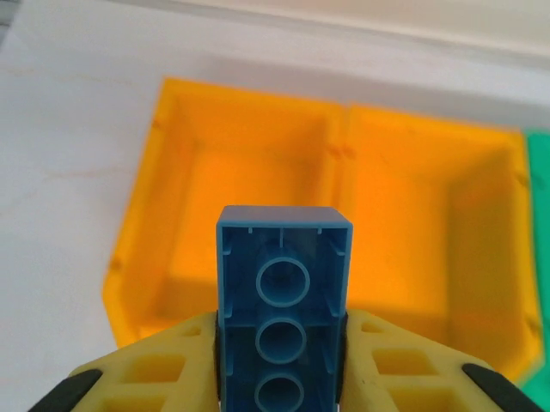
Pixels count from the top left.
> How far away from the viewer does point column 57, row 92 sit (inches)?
Roughly 11.8in.
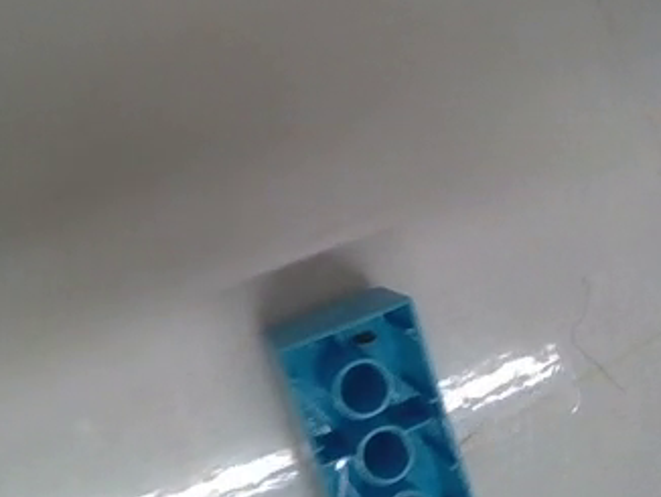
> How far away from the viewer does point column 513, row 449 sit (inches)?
Roughly 8.2in.
